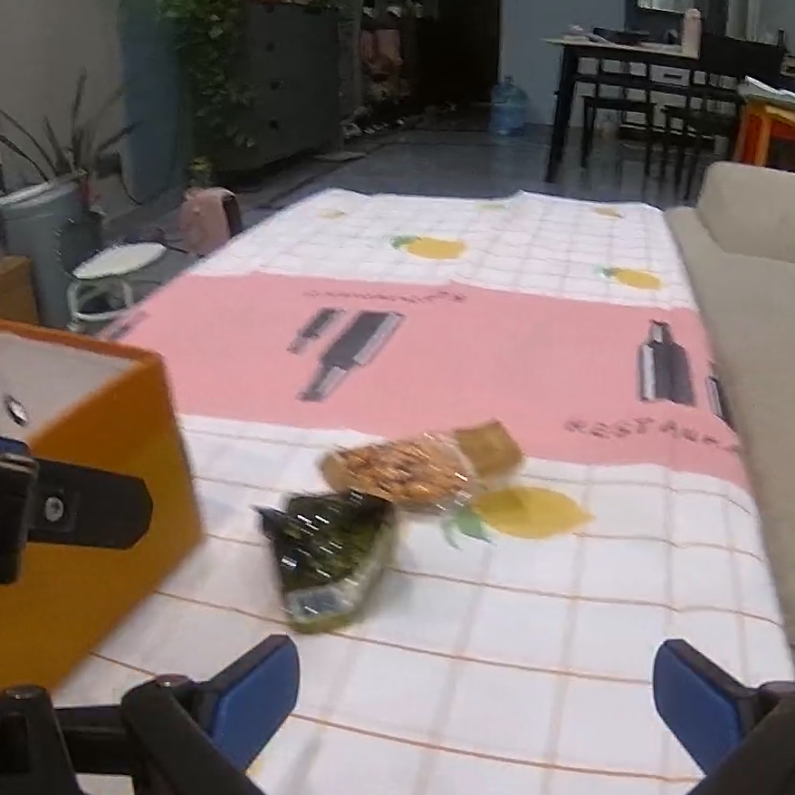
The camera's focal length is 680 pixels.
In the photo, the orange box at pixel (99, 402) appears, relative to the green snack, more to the left.
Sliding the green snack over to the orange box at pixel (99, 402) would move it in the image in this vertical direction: up.
